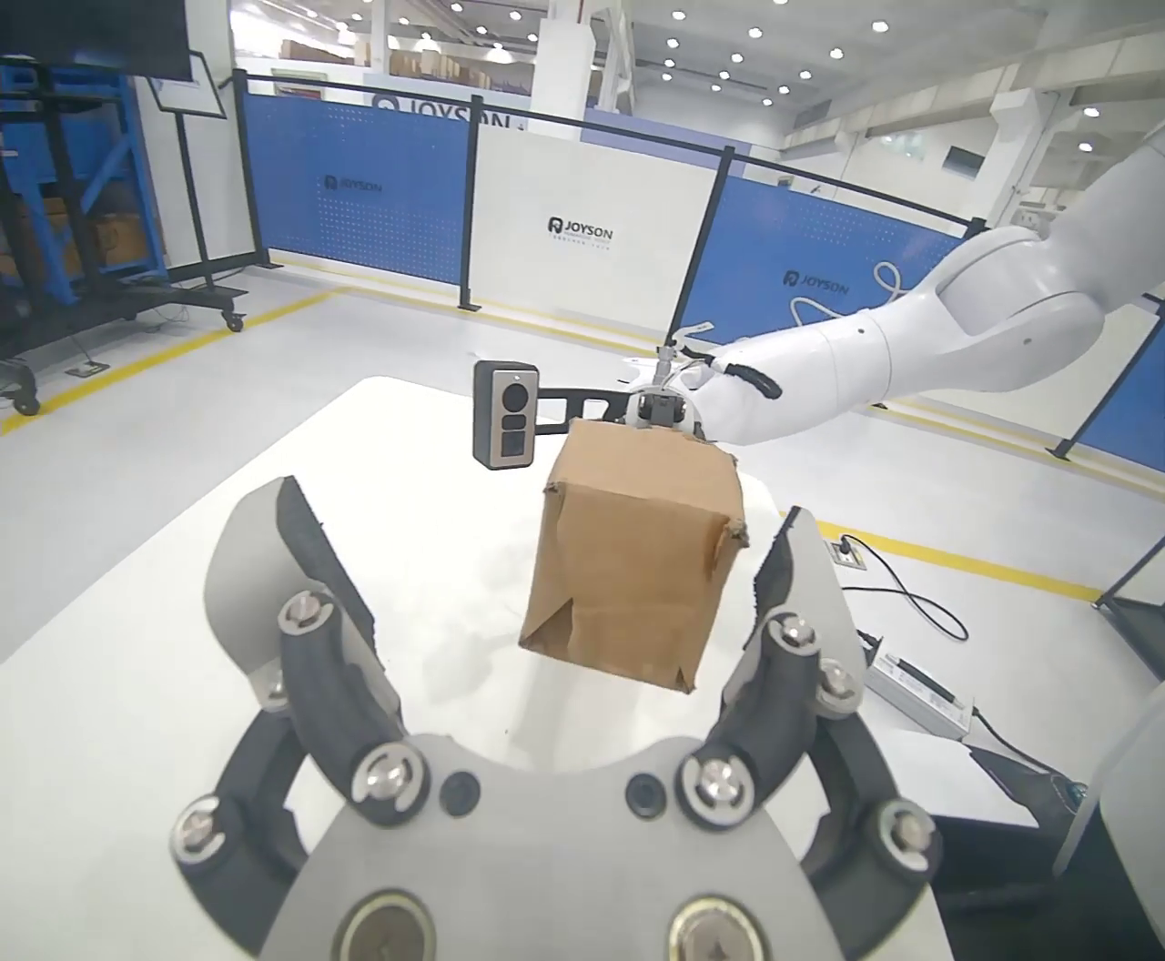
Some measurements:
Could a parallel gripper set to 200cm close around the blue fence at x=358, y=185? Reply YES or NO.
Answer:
YES
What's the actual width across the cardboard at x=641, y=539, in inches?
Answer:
approximately 2.8in
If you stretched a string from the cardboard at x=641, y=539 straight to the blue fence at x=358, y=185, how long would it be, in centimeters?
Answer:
approximately 339.3cm
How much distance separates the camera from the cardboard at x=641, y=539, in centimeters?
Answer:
approximately 15.6cm
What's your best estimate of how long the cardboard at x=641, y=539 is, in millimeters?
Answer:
approximately 107mm
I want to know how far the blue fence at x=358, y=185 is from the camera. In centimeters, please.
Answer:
approximately 264.1cm
